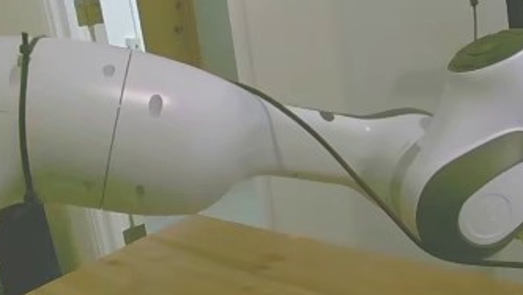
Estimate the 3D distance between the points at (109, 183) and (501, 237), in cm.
27.0
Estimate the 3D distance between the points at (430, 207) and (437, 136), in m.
0.05
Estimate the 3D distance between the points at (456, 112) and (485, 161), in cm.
4.3
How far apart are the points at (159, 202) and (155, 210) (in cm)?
1.1
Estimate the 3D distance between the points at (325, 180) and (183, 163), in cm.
19.0
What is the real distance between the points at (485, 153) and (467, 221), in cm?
4.9
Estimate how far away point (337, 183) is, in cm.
54.7
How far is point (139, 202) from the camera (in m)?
0.39
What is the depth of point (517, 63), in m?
0.44
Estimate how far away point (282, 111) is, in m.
0.51
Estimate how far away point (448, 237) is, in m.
0.44
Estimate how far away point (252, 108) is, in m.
0.46
